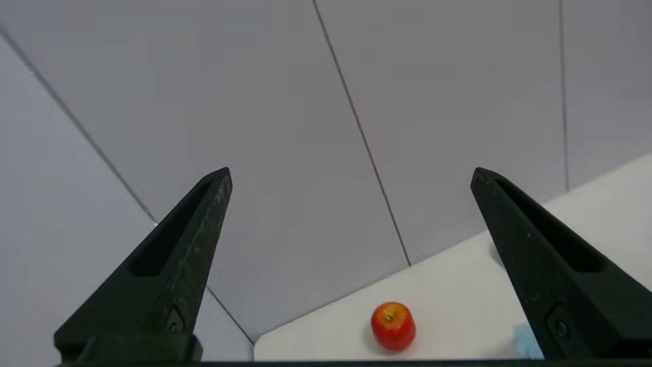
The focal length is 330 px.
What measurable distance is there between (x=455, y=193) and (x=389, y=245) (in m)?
0.177

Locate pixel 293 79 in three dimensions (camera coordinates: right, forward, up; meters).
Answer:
(-0.050, 0.522, 0.169)

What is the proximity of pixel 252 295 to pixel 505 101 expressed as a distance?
0.637 metres

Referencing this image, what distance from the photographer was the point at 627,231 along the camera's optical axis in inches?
24.49

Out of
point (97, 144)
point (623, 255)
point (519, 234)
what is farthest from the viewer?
point (623, 255)

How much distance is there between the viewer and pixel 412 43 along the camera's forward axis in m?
0.534

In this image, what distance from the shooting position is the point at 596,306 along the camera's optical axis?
66mm

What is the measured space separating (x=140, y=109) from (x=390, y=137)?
416 millimetres

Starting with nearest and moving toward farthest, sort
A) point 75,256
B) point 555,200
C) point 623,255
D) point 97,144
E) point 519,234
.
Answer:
1. point 519,234
2. point 75,256
3. point 97,144
4. point 623,255
5. point 555,200

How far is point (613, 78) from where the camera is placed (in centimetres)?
64.4

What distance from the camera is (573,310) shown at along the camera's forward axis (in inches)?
2.87

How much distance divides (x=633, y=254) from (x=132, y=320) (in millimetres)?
792

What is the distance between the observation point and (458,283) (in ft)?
2.200

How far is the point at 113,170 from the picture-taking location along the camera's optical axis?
530mm

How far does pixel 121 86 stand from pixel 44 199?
7.30 inches

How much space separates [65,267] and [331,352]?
1.569 feet

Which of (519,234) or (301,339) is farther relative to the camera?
(301,339)

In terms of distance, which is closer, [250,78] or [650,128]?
[250,78]

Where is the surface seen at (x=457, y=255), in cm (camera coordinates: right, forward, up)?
(29.5, 73.2, -15.5)

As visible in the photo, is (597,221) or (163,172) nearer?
(163,172)

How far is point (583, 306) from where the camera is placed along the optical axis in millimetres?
70

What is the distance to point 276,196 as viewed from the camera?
60.7 centimetres

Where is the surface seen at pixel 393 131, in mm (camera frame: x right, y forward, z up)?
(124, 596, 98)
